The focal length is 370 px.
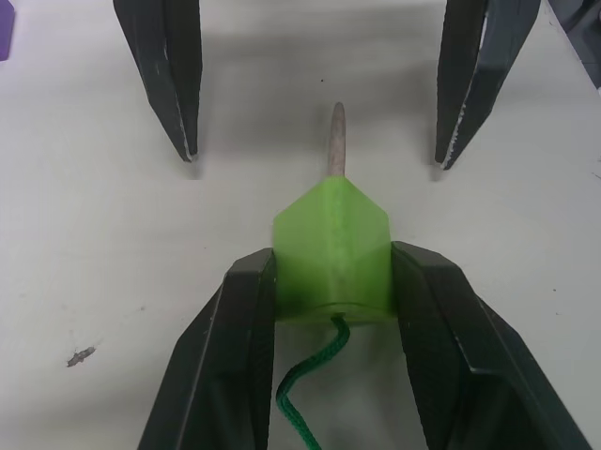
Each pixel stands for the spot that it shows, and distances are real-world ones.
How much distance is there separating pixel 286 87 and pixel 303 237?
62 mm

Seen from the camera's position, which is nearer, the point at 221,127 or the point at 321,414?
the point at 321,414

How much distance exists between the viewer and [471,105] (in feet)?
0.305

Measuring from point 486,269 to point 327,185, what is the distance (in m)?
0.050

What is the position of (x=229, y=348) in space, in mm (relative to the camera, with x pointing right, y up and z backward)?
(-12, -21, -61)

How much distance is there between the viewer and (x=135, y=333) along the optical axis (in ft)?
0.317

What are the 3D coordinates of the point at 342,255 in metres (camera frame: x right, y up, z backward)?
(0.009, -0.007, -0.080)

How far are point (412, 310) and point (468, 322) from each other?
1.4 cm

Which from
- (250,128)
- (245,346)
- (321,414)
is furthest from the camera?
(250,128)

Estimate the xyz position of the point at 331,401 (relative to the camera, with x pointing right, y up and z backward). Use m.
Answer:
(0.007, -0.042, -0.087)

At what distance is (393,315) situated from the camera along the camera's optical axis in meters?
0.085

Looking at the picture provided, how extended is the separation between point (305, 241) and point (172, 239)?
0.140 feet

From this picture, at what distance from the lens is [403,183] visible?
11.1 cm

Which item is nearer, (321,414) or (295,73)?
(321,414)

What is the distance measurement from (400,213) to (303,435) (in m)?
0.063

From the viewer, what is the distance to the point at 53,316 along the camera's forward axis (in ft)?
0.329

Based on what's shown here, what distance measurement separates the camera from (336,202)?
0.088 metres

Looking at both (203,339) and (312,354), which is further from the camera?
(312,354)

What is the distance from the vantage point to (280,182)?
0.112 metres

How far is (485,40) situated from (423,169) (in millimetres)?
38

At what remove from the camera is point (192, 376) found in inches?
2.29

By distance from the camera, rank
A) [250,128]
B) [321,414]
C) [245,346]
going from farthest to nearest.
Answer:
[250,128] > [321,414] > [245,346]

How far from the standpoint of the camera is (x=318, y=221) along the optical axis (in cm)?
8.7
